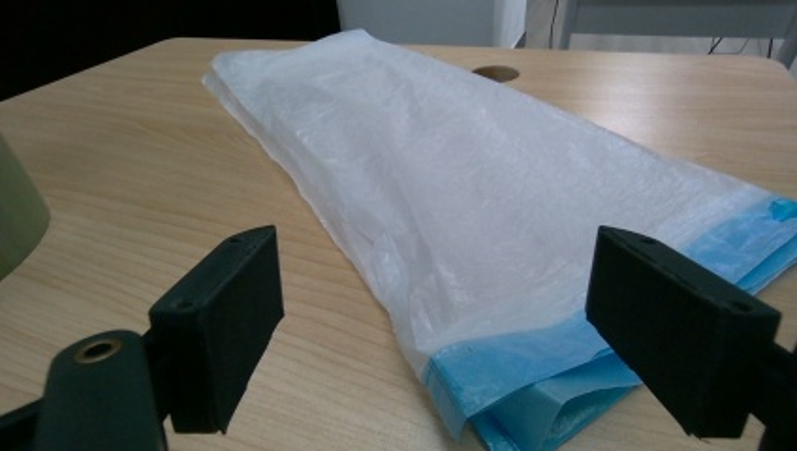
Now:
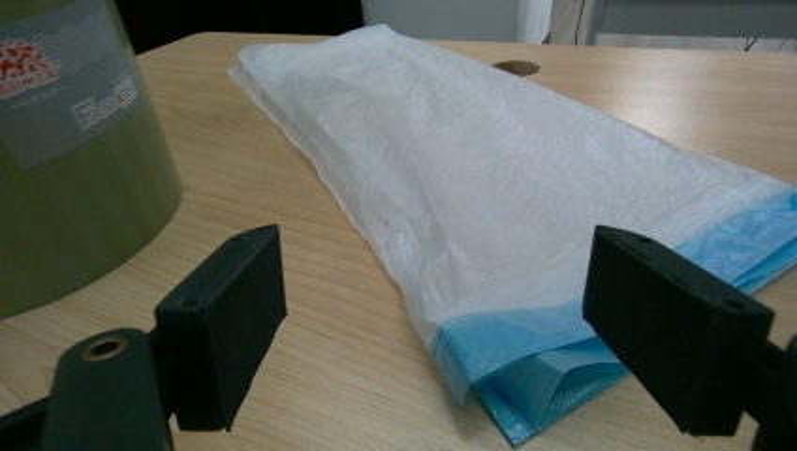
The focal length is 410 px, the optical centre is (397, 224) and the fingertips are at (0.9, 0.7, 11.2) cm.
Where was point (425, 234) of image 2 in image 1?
[412, 254]
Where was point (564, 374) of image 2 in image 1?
[562, 406]
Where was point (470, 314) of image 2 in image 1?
[462, 341]
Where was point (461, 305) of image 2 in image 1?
[452, 330]
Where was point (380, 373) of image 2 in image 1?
[370, 405]
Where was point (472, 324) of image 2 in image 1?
[465, 352]
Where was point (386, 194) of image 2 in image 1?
[369, 211]
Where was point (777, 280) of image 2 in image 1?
[764, 292]
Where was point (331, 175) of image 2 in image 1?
[312, 191]
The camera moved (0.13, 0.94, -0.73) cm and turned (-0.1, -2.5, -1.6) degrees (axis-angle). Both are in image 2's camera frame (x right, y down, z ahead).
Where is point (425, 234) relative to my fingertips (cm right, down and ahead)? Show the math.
In image 1: (412, 254)
Lens distortion: small
Corrected for the turn = (412, 254) rotated by (0.1, 2.5, 1.6) degrees = (429, 254)
Shift in y = 254 - 234 = 20 px
Pixels from centre = 254 - 224 = 30 px
Depth = (focal length * move down - pixels from centre * move ahead) / shift = (410 * 0.94 - 30 * (-0.73)) / 20 = (385.4 - (-21.9)) / 20 = 407.3 / 20 = 20.4 cm
Right of the camera = (x - centre x) * depth / focal length = (425 - 397) * 20.4 / 410 = 1.4 cm
Down from the camera = (y - centre y) * depth / focal length = (234 - 224) * 20.4 / 410 = 0.5 cm
From the fingertips = (right, down, depth) - fingertips = (1.4, 0.5, 20.4) - (0.9, 0.7, 11.2) = (0.5, -0.2, 9.2) cm
Between the fingers? no
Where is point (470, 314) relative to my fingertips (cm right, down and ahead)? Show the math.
In image 1: (462, 341)
Lens distortion: small
Corrected for the turn = (462, 341) rotated by (0.1, 2.5, 1.6) degrees = (477, 343)
Shift in y = 343 - 314 = 29 px
Pixels from centre = 343 - 224 = 119 px
Depth = (focal length * move down - pixels from centre * move ahead) / shift = (410 * 0.94 - 119 * (-0.73)) / 29 = (385.4 - (-86.87)) / 29 = 472.27 / 29 = 16.3 cm
Right of the camera = (x - centre x) * depth / focal length = (470 - 397) * 16.3 / 410 = 2.9 cm
Down from the camera = (y - centre y) * depth / focal length = (314 - 224) * 16.3 / 410 = 3.6 cm
From the fingertips = (right, down, depth) - fingertips = (2.9, 3.6, 16.3) - (0.9, 0.7, 11.2) = (2.0, 2.9, 5.1) cm
Between the fingers? no
